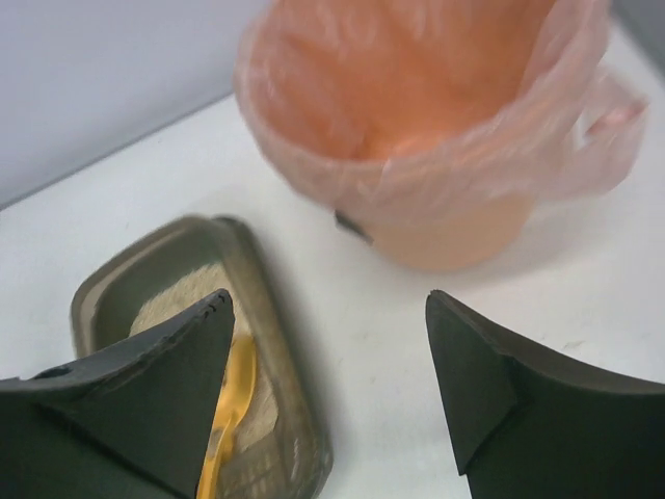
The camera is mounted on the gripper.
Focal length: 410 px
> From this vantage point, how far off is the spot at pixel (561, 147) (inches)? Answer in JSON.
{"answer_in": 9.5}
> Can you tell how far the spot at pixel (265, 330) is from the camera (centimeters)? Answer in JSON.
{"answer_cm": 40.3}
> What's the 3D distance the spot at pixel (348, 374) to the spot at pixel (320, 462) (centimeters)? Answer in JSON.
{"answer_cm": 11.2}
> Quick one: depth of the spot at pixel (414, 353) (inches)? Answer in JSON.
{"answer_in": 16.9}
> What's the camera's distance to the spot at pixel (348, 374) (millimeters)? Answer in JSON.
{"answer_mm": 446}
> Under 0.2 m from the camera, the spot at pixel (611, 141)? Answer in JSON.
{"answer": false}
